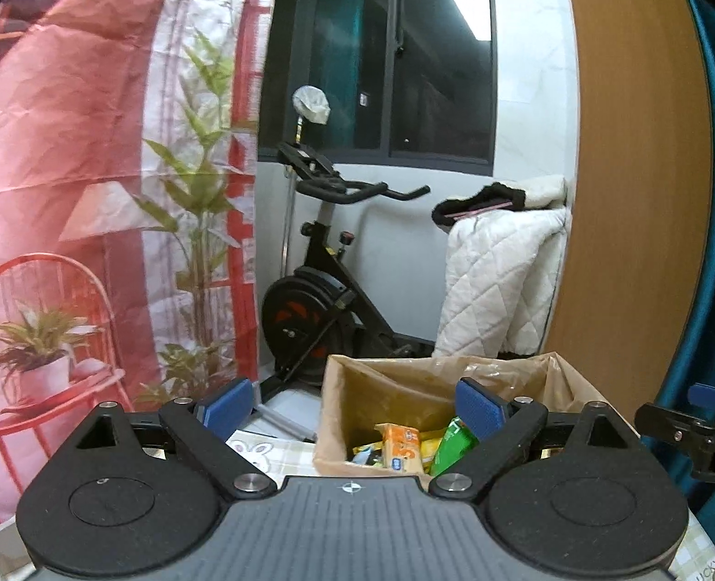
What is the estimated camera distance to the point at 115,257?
630 millimetres

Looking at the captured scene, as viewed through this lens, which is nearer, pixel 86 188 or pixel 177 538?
pixel 177 538

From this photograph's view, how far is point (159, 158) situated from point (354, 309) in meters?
0.801

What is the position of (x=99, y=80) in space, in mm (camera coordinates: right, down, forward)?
(-545, -451, 459)

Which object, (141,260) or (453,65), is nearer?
(141,260)

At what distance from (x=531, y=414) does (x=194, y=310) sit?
92.5 centimetres

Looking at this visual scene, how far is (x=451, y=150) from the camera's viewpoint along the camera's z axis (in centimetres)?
122.6

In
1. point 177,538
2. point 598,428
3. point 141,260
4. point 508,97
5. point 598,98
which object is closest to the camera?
point 177,538

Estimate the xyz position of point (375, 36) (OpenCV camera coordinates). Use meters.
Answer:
(0.083, -1.147, 1.221)

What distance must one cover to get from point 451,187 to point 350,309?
1.877ft

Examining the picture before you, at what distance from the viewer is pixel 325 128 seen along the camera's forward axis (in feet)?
4.786

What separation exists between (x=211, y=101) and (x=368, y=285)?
91.7 centimetres

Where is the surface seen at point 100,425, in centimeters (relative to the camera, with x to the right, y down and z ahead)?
(-7.4, 3.8, 7.1)

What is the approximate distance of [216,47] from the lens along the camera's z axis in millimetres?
685

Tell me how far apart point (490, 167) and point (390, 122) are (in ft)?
1.531

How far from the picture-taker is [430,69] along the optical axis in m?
1.170

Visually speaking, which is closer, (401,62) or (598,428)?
(598,428)

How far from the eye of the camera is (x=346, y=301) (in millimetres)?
1169

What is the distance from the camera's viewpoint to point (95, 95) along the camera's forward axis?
0.467 m

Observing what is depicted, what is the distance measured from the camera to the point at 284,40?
1294 mm

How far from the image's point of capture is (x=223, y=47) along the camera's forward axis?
2.308 feet

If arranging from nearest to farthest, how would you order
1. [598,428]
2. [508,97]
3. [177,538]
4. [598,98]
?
[177,538]
[598,428]
[598,98]
[508,97]

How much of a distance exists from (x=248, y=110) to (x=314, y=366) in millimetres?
959
